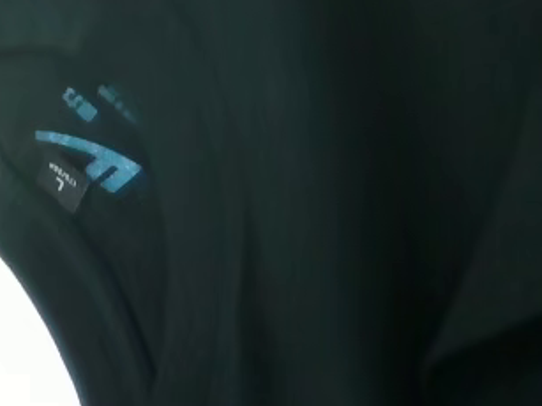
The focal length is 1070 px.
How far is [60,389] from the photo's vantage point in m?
0.288

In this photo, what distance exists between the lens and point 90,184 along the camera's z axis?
28.3cm

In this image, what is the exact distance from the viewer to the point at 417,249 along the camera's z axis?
0.239 m

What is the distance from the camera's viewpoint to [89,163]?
28.4cm
